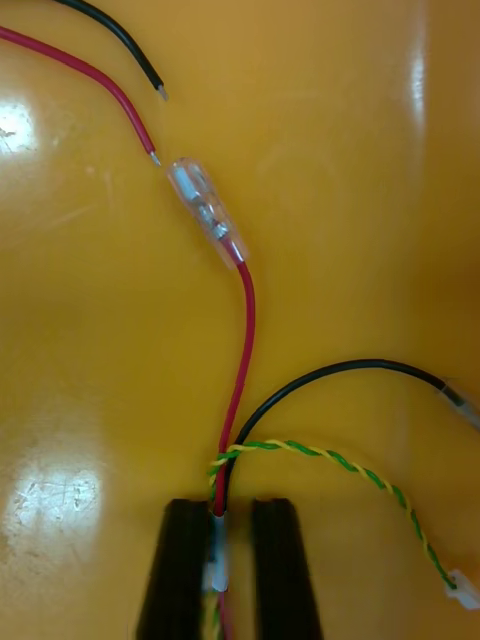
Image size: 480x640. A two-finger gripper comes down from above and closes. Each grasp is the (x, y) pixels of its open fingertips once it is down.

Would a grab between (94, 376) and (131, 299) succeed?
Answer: No

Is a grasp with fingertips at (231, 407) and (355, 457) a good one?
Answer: No

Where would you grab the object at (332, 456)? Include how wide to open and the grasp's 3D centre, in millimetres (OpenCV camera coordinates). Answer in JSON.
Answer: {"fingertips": [[272, 499], [355, 381]], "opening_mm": 37, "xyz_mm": [19, 29, 94]}

